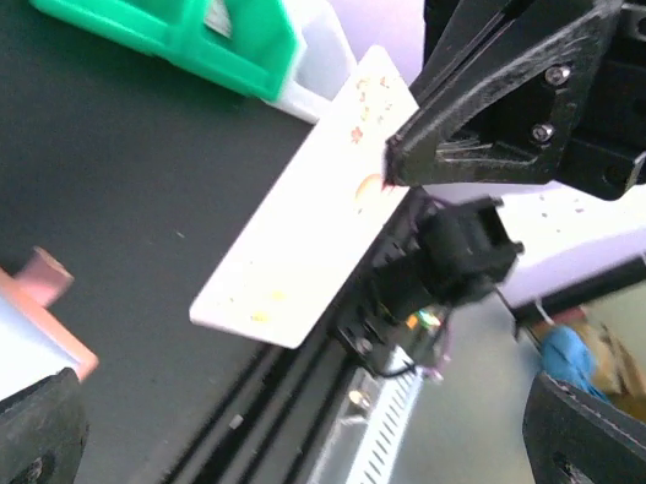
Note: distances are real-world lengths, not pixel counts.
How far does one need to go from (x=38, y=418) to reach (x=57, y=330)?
19.0 cm

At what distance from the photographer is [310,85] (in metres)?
0.611

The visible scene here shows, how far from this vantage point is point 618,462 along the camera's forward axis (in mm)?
69

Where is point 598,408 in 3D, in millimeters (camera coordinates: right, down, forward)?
(45, 27, 79)

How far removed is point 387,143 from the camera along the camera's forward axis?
0.141 meters

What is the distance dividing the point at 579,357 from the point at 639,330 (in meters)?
2.820

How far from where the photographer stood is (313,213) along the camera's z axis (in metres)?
0.133

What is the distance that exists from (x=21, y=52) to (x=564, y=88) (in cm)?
35.3

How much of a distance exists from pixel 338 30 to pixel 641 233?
1.661 ft

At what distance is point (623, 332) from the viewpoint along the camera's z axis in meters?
3.128

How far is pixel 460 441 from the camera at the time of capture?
0.515 metres

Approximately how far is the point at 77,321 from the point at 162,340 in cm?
5.5

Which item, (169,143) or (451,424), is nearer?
(169,143)

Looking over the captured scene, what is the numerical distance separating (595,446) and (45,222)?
304mm

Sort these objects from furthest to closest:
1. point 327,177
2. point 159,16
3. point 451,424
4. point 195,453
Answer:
1. point 451,424
2. point 159,16
3. point 195,453
4. point 327,177

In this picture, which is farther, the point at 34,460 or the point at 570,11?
the point at 570,11

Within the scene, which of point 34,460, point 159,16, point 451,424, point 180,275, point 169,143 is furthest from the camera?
point 451,424

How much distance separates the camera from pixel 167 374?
30.2 centimetres

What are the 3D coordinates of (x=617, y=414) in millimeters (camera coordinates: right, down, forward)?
(46, 27, 77)

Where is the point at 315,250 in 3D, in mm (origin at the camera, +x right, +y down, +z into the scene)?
(-2, 2, 141)

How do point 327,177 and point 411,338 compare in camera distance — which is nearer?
point 327,177

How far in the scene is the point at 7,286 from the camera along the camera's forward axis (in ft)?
0.778

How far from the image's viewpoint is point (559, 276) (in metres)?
0.763
